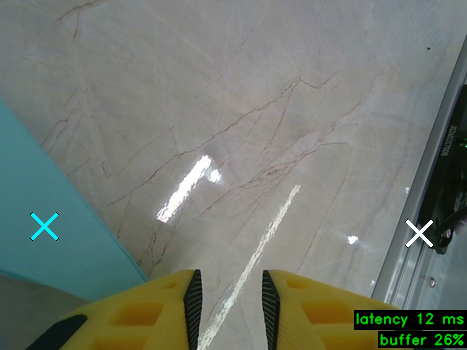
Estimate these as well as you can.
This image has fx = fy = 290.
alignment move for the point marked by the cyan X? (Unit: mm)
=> 45 mm left, 31 mm up
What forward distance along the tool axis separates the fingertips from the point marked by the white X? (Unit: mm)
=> 152 mm
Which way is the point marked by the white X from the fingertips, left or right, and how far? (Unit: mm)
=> 183 mm right
